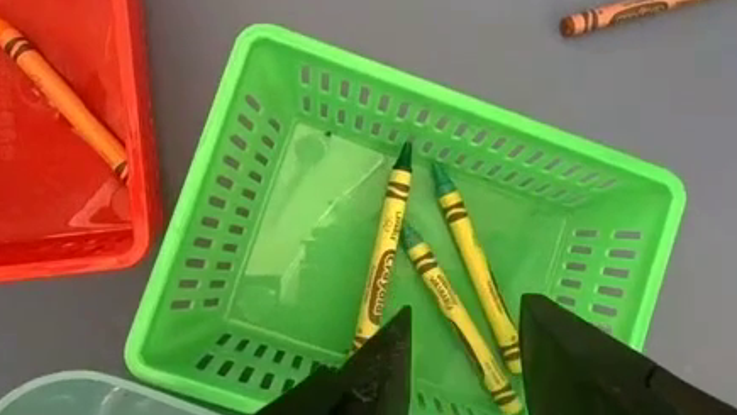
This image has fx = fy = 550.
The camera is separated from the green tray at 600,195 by 0.198 metres.
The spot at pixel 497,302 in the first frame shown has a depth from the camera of 0.216 metres.
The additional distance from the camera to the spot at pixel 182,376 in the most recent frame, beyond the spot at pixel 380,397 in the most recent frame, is 0.099 metres.
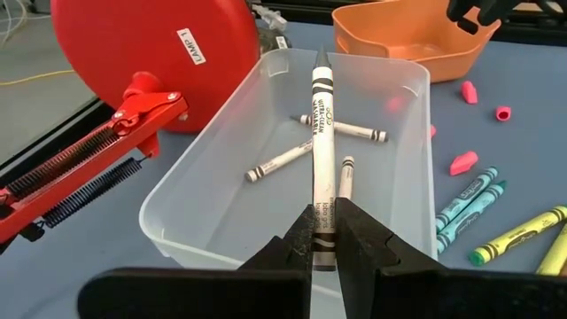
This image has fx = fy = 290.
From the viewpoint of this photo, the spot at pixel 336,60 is 0.231 metres away.
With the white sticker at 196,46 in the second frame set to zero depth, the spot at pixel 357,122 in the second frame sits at 0.057 metres.
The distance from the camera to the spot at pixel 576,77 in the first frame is 0.236 metres.
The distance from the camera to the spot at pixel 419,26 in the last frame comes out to 0.350 metres.
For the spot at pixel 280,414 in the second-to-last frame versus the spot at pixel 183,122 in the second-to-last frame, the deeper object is the spot at pixel 183,122 in the second-to-last frame.
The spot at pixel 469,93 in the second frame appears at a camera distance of 0.286 metres.
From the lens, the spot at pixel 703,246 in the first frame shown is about 0.234 metres away.
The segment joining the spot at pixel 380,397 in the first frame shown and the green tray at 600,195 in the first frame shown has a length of 0.161 metres.
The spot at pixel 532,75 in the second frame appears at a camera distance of 0.313 metres.
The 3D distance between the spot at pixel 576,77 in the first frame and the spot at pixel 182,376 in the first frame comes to 0.195 metres.
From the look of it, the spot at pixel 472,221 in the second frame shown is 0.187 metres from the camera.
